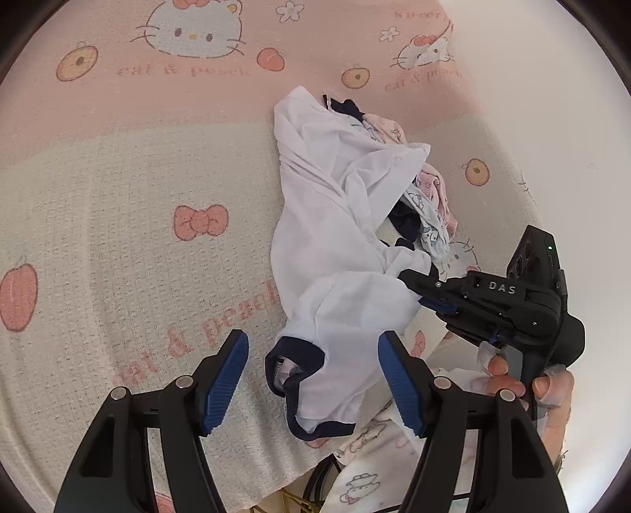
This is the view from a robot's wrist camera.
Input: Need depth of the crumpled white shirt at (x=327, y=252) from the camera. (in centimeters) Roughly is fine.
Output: Depth: 22 cm.
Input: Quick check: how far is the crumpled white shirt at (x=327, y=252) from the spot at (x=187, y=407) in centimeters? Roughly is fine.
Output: Looks like 18 cm.
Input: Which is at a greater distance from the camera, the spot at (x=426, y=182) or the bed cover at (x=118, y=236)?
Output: The spot at (x=426, y=182).
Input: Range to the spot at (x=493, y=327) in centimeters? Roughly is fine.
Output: Roughly 14 cm from the viewpoint.
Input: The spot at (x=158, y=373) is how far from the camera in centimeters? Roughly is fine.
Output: I'd estimate 14 cm.
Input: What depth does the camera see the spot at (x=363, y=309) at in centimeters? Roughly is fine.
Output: 17 cm.
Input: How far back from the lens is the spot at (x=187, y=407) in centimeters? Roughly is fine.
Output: Estimated at 6 cm.
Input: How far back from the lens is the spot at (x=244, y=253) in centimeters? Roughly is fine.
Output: Around 22 cm.
